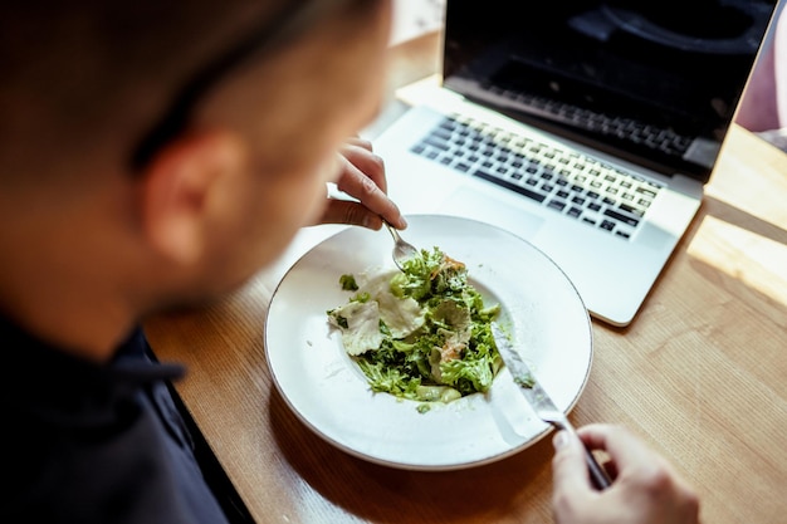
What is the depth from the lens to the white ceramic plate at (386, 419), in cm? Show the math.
Opposite edges: (264, 342), (591, 342)
Physical span across the line of sight ≈ 36.8 cm
Span in the image = 591 - 264 = 327 px
Focal length ≈ 660 px
Distance from the camera = focal length × physical span / span in the image = 660 × 36.8 / 327 = 74.3 cm
